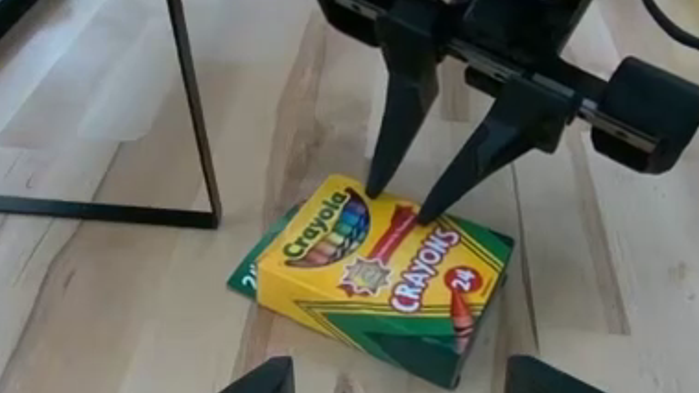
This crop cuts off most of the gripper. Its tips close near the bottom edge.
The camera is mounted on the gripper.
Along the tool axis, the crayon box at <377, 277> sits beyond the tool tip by 14.4 cm.
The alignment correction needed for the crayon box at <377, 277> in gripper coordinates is 0.2 cm to the right and 3.4 cm down.
